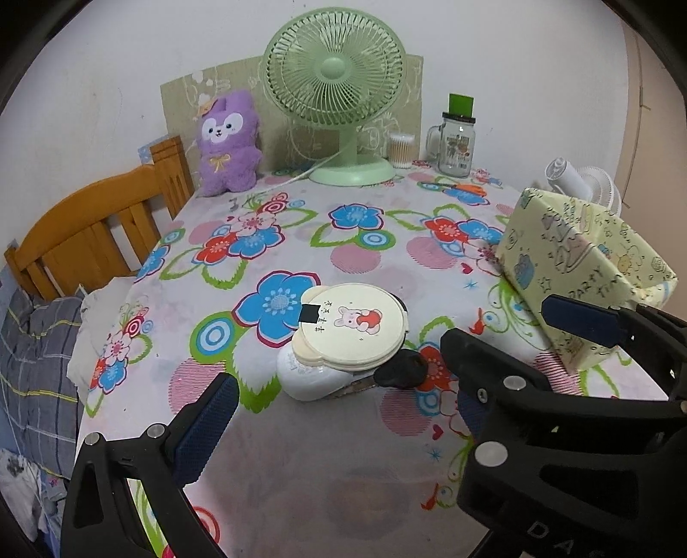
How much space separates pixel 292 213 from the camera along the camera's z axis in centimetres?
36.7

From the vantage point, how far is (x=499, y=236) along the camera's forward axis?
1.029ft

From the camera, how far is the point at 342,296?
0.20 meters

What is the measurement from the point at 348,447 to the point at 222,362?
0.12m

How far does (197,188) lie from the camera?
0.51m

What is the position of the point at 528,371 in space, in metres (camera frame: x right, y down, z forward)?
(0.055, 0.022, 0.064)

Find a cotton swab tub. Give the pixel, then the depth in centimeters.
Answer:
(401, 148), 49.2 centimeters

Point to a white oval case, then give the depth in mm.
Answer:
(307,378), 160 mm

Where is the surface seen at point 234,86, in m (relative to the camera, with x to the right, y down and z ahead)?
(-0.237, -0.451, 0.384)

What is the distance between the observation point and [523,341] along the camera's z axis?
0.629ft

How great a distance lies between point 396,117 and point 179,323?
0.60 m

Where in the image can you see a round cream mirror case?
(354, 328)

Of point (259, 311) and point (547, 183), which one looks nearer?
point (259, 311)

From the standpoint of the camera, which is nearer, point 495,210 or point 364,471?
point 364,471

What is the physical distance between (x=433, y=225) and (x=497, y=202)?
186mm

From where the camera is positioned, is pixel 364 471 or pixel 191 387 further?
pixel 191 387

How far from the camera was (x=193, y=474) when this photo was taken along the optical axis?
0.206ft

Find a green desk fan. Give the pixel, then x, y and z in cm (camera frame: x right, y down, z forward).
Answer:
[337,92], at (-1.3, -29.7, 29.2)

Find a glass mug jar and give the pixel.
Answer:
(457, 144)

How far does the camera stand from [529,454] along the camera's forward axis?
0.04 m

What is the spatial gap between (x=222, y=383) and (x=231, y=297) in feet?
0.54

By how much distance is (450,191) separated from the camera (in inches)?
16.84

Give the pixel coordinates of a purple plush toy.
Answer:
(227, 142)
